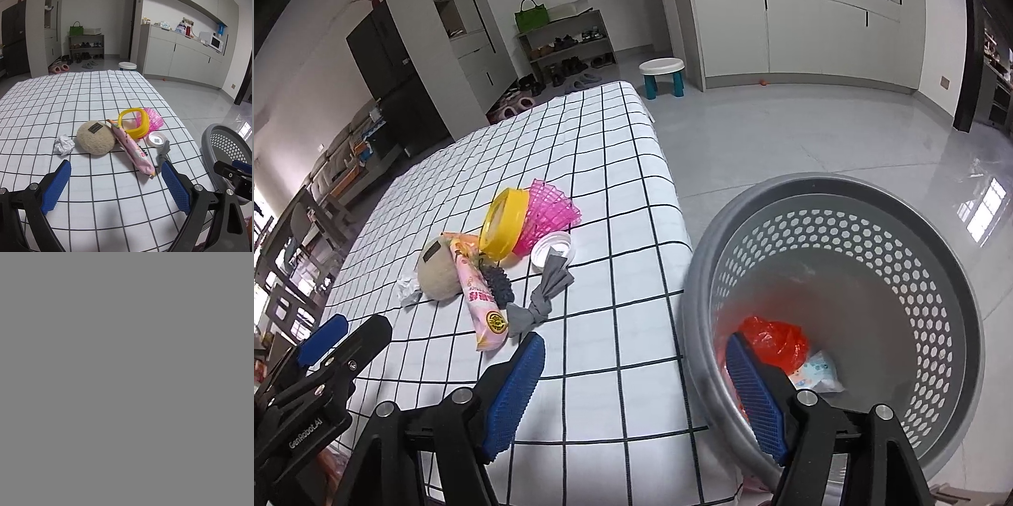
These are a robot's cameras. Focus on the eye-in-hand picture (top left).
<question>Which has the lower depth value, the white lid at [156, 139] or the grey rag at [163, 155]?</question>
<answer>the grey rag</answer>
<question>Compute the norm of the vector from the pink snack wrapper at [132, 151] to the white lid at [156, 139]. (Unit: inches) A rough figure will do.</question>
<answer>approx. 4in</answer>
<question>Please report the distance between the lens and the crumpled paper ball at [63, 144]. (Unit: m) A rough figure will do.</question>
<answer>approx. 0.22m</answer>
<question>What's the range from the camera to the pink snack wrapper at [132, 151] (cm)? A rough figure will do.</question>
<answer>approx. 20cm</answer>
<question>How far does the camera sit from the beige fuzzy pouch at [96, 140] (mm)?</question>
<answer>approx. 213mm</answer>
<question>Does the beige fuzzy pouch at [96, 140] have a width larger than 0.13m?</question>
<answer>no</answer>
